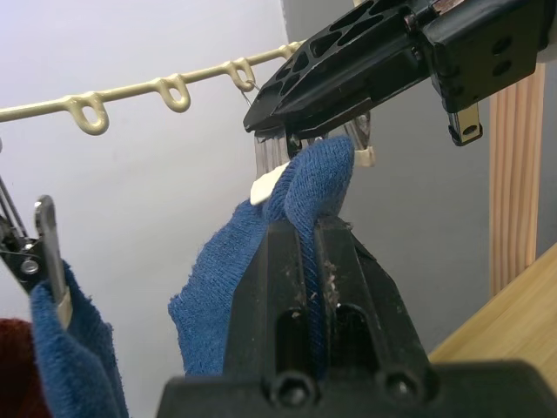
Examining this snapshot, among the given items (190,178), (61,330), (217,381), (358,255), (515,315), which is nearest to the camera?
(217,381)

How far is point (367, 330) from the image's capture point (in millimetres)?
60

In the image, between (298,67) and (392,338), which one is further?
(298,67)

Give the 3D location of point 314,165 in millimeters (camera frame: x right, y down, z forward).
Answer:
(10, -12, 100)

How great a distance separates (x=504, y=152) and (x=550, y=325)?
6.68 inches

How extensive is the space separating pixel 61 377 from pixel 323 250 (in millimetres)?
88

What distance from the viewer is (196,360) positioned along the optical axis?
126 mm

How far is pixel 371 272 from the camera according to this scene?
0.074 metres

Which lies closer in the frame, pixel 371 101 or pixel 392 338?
pixel 392 338

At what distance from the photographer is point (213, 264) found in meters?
0.136

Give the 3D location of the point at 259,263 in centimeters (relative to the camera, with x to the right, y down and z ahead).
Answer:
(-0.4, 1.3, 7.8)

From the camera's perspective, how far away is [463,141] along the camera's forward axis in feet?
0.456

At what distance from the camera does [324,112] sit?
13.5 cm

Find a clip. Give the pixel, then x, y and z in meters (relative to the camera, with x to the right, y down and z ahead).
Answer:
(271, 160), at (-0.003, -0.020, 0.153)

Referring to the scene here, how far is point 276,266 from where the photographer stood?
0.074 metres

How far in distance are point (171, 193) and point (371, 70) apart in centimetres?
78.0

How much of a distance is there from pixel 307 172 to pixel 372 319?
49 millimetres

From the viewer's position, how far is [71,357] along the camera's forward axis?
104mm
